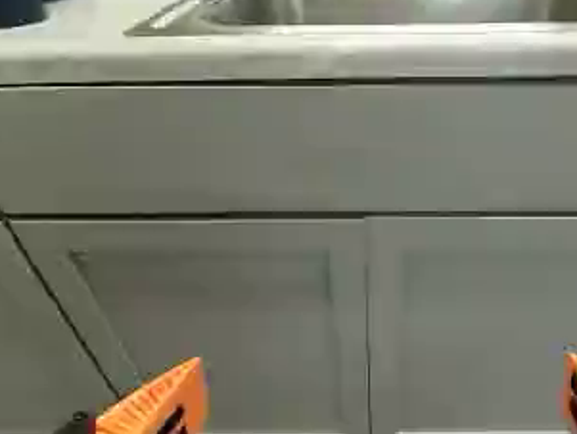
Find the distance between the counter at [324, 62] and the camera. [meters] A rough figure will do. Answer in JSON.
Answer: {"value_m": 0.45}
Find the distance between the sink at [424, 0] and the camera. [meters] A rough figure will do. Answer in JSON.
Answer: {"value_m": 0.77}
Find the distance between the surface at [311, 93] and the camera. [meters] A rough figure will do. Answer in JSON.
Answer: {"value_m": 0.46}
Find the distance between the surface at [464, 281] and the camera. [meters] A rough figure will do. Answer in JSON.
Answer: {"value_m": 0.53}
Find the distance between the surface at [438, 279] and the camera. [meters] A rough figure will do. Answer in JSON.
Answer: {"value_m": 0.54}
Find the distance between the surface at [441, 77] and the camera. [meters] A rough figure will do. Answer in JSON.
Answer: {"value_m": 0.43}
